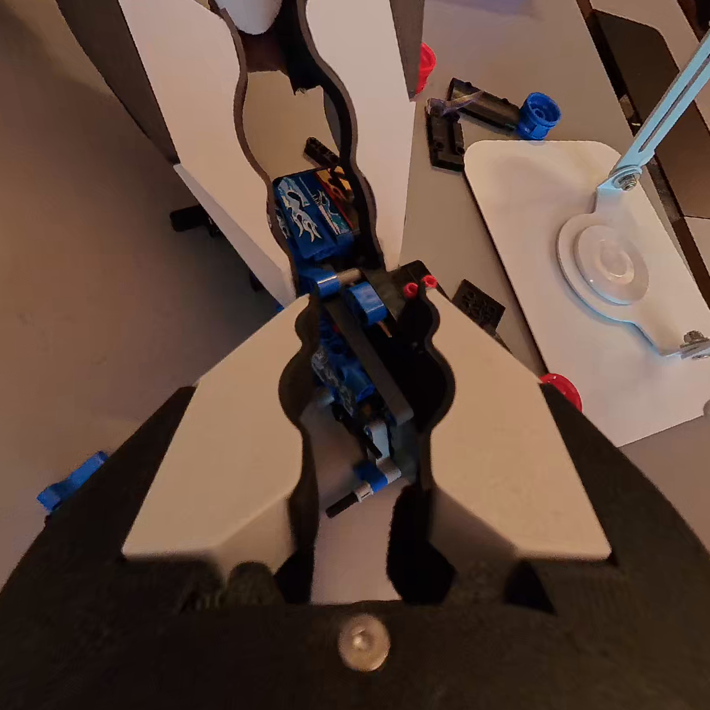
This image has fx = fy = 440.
| the spot at pixel [563, 480] or the spot at pixel [655, 178] farther away | The spot at pixel [655, 178]. |
| measured distance the spot at pixel [114, 570] to the spot at pixel [655, 178] | 46.8 cm. |
| distant one of the spot at pixel [118, 148], the spot at pixel [687, 279] | The spot at pixel [687, 279]. |
| spatial distance the spot at pixel [356, 468] to the spot at pixel [687, 279] | 30.1 cm. |
